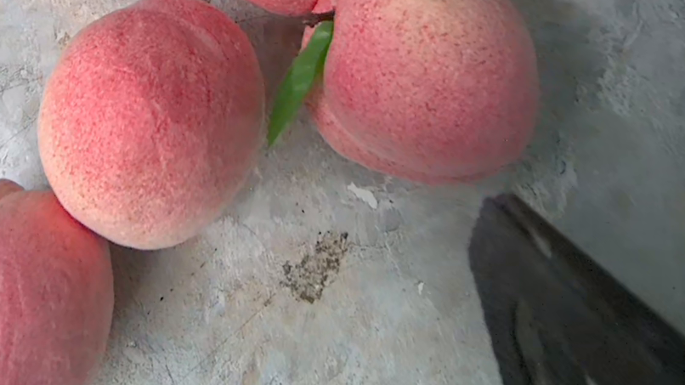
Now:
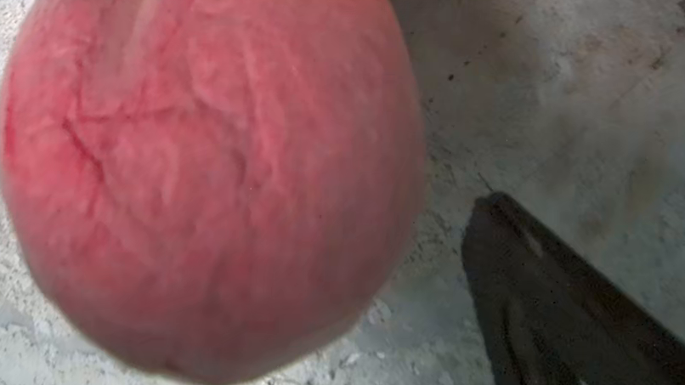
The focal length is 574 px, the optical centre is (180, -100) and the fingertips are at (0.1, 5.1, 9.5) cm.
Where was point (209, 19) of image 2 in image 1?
out of view
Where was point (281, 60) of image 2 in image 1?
[14, 281]
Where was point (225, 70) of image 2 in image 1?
out of view
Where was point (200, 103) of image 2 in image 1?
out of view
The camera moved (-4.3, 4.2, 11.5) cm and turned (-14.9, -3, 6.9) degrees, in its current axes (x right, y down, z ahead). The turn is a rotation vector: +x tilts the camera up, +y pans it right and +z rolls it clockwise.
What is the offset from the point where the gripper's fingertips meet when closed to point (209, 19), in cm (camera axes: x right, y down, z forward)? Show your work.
In image 1: out of view, so can't triangulate
Depth: about 7.9 cm
Right of the camera = (x - centre x) * depth / focal length = (209 - 180) * 7.9 / 574 = 0.4 cm
Down from the camera = (y - centre y) * depth / focal length = (19 - (-100)) * 7.9 / 574 = 1.6 cm
From the fingertips = (right, down, depth) - fingertips = (0.4, 1.6, 7.9) - (0.1, 5.1, 9.5) = (0.3, -3.5, -1.6) cm
Between the fingers? no
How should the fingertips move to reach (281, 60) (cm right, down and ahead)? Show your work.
In image 1: (14, 281)
Lens distortion: small, but non-square pixels can throw off triangulation
Depth: about 7.7 cm
Right of the camera = (x - centre x) * depth / focal length = (281 - 180) * 7.7 / 574 = 1.4 cm
Down from the camera = (y - centre y) * depth / focal length = (60 - (-100)) * 7.7 / 574 = 2.1 cm
From the fingertips = (right, down, depth) - fingertips = (1.4, 2.1, 7.7) - (0.1, 5.1, 9.5) = (1.3, -3.0, -1.8) cm
Between the fingers? no
